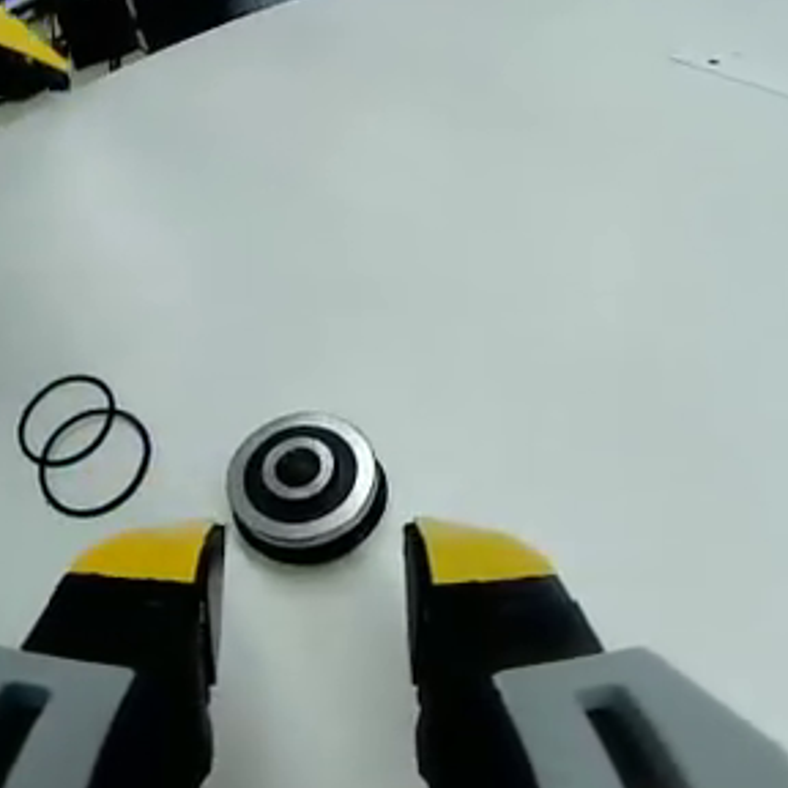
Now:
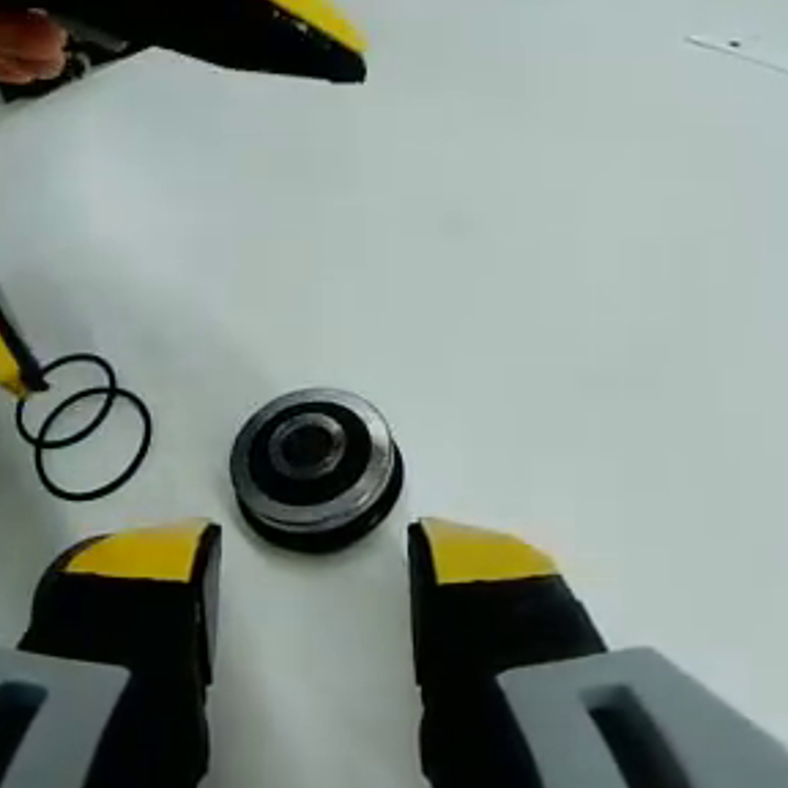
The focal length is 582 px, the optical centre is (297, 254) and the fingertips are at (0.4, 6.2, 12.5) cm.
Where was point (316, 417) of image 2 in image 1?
[305, 440]
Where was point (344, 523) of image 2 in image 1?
[335, 538]
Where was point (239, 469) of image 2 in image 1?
[235, 489]
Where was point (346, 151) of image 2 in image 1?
[328, 168]
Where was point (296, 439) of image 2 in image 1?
[288, 461]
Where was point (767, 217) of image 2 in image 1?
[745, 240]
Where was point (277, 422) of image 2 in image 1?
[270, 445]
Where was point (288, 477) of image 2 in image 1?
[281, 496]
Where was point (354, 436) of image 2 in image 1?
[341, 458]
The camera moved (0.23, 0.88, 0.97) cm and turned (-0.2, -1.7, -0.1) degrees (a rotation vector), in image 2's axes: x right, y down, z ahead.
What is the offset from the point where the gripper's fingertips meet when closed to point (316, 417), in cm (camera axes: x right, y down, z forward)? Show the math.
In image 1: (305, 440)
Lens distortion: too large to triangulate
Depth by eye ≈ 14.3 cm
Right of the camera = (x − centre x) × depth / focal length = (316 − 297) × 14.3 / 582 = 0.5 cm
Down from the camera = (y − centre y) × depth / focal length = (417 − 254) × 14.3 / 582 = 4.0 cm
Offset = (right, down, depth) − fingertips = (0.5, 4.0, 14.3) − (0.4, 6.2, 12.5) = (0.1, -2.2, 1.8) cm
Would the fingertips close on that exact spot? no
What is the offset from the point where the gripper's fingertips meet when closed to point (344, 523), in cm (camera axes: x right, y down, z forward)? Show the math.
In image 1: (335, 538)
Lens distortion: too large to triangulate
Depth by eye ≈ 12.4 cm
Right of the camera ≈ 1.1 cm
Down from the camera ≈ 6.2 cm
Offset = (right, down, depth) − fingertips = (1.1, 6.2, 12.4) − (0.4, 6.2, 12.5) = (0.7, 0.0, -0.1) cm
Would the fingertips close on that exact spot? yes
